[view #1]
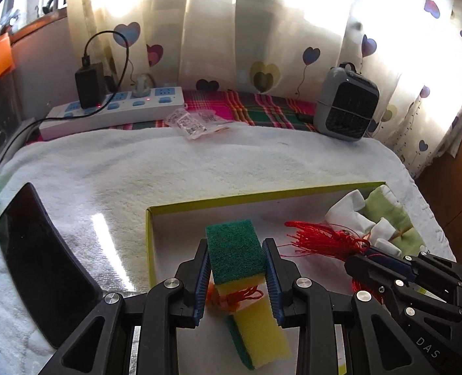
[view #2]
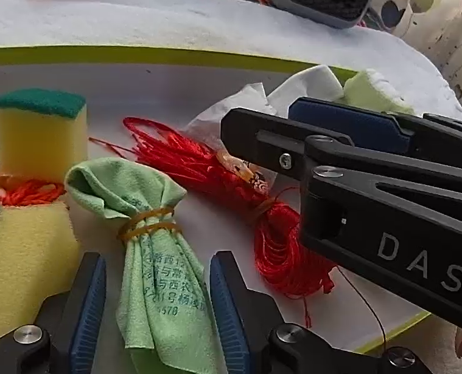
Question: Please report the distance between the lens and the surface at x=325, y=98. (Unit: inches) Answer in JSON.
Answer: {"value_in": 7.8}

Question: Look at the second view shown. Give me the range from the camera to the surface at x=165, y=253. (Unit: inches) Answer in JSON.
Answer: {"value_in": 4.8}

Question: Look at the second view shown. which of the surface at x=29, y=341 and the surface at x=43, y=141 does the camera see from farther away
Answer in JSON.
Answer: {"value": "surface at x=43, y=141"}

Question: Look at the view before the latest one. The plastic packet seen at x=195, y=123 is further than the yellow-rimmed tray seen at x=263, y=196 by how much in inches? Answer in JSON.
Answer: {"value_in": 3.2}

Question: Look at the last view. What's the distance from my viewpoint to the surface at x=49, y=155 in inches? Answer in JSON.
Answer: {"value_in": 4.6}

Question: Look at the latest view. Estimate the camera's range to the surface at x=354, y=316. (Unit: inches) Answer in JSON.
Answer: {"value_in": 6.4}

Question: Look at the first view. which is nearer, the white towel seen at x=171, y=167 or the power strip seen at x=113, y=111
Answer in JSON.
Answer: {"value": "white towel"}

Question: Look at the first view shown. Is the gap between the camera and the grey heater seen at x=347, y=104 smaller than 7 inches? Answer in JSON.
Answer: {"value": false}

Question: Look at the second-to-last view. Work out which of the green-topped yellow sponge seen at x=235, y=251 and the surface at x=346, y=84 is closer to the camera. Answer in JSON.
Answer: {"value": "green-topped yellow sponge seen at x=235, y=251"}

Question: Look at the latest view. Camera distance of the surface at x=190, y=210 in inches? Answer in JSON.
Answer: {"value_in": 6.3}

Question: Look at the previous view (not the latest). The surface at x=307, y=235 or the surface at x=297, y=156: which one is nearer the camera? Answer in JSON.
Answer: {"value": "surface at x=307, y=235"}

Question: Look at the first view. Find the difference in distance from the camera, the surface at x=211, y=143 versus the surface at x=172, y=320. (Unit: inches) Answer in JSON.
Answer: {"value_in": 7.0}

